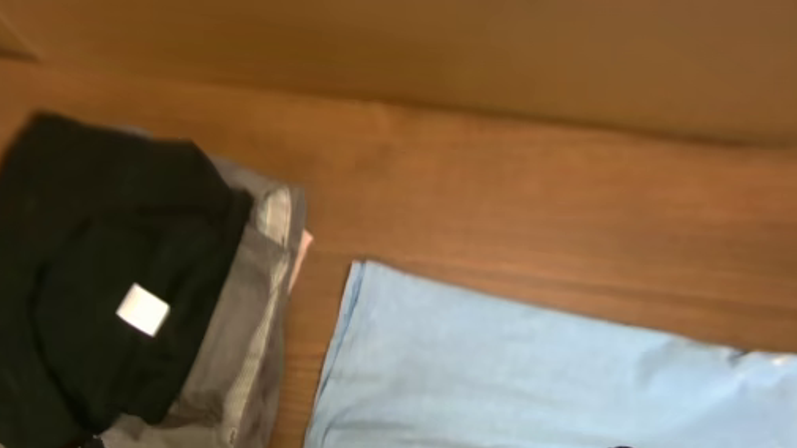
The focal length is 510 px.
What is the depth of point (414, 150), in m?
0.514
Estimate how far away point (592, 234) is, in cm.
49.2
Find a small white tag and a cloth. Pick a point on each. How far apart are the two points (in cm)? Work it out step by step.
Small white tag: pixel (142, 311), depth: about 37.7 cm
Cloth: pixel (111, 213), depth: about 35.8 cm
Gap in the image plane: about 7.1 cm
Depth gap = 37.7 - 35.8 = 1.9 cm
Straight-line distance = sqrt(gap in the image plane^2 + depth gap^2) = sqrt(7.1^2 + 1.9^2) = 7.3 cm
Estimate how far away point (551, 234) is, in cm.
49.2
